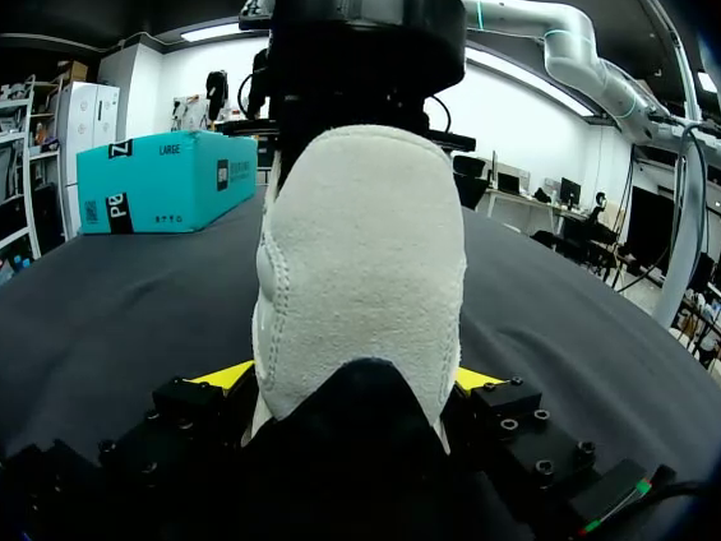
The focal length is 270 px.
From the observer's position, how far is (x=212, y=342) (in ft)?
0.499

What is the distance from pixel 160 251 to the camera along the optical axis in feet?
0.884

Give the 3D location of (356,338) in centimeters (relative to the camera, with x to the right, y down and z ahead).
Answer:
(-0.1, 1.6, 6.2)

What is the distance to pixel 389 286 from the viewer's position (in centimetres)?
6.2

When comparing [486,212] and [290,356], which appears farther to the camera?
[486,212]

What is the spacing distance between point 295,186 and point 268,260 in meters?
0.020

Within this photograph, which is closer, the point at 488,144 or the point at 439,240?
the point at 439,240

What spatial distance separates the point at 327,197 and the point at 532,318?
0.243 meters

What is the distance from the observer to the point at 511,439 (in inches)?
1.96

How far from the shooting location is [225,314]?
0.183 metres

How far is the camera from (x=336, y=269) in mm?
62

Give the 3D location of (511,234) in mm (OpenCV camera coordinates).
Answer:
(350, -82, 552)

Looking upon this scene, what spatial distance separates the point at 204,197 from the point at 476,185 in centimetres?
202.0

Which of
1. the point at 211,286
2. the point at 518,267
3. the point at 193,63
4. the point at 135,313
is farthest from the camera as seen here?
the point at 193,63

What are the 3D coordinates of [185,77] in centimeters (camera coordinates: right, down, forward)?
(-223.4, -250.2, 224.8)

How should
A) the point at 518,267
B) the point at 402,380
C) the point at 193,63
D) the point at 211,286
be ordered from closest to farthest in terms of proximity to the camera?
the point at 402,380 → the point at 211,286 → the point at 518,267 → the point at 193,63

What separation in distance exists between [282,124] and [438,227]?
9.6 cm

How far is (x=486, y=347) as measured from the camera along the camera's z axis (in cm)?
17.7

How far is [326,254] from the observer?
0.062m

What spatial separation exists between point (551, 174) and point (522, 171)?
0.737 m

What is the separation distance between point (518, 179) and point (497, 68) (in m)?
1.536

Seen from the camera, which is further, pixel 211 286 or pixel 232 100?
pixel 232 100

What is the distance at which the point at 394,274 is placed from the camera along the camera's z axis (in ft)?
0.203
